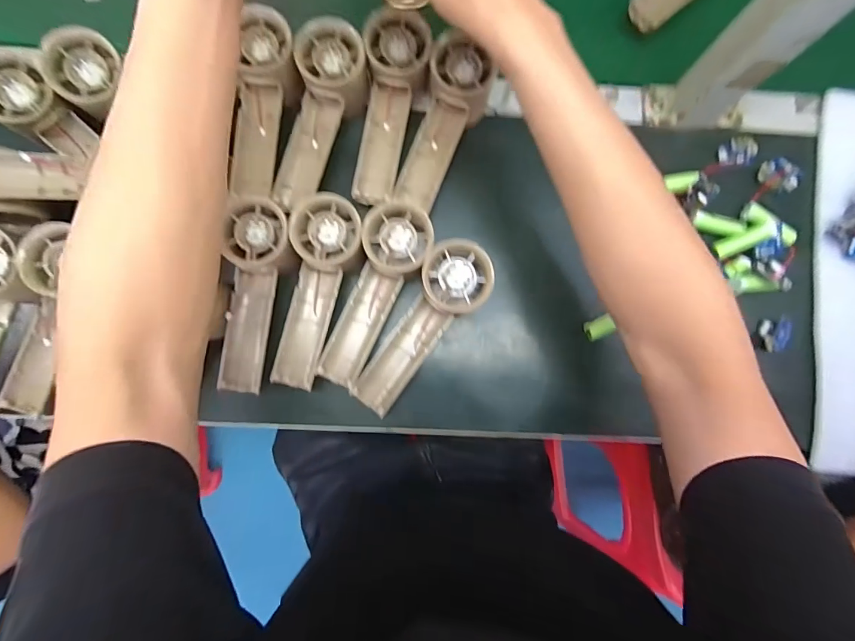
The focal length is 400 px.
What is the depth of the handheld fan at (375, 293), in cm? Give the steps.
Edge pixels: (414, 204), (318, 374)
Physical size ≈ 16.1 cm
Apparent size = √((414 − 318)² + (374 − 204)²) = 195 px
Depth = focal length × physical size / apparent size = 400 × 16.1 / 195 = 33.0 cm
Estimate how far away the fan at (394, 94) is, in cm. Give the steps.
Edge pixels: (387, 6), (373, 205)
Physical size ≈ 17.3 cm
Apparent size = √((387 − 373)² + (205 − 6)²) = 199 px
Depth = focal length × physical size / apparent size = 400 × 17.3 / 199 = 34.8 cm
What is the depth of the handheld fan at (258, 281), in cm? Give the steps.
Edge pixels: (259, 196), (249, 393)
Physical size ≈ 16.1 cm
Apparent size = √((259 − 249)² + (393 − 196)²) = 197 px
Depth = focal length × physical size / apparent size = 400 × 16.1 / 197 = 32.7 cm
